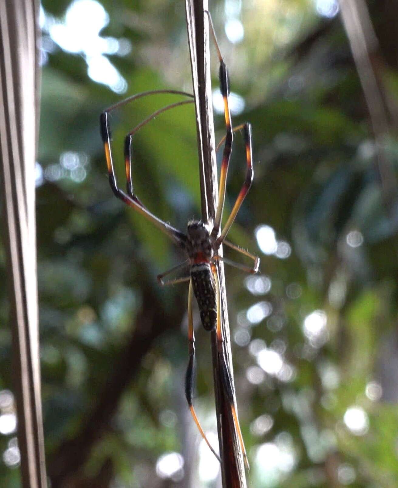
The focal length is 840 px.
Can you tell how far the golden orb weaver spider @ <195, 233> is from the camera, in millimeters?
235 millimeters
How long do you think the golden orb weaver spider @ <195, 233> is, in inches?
4.9 inches
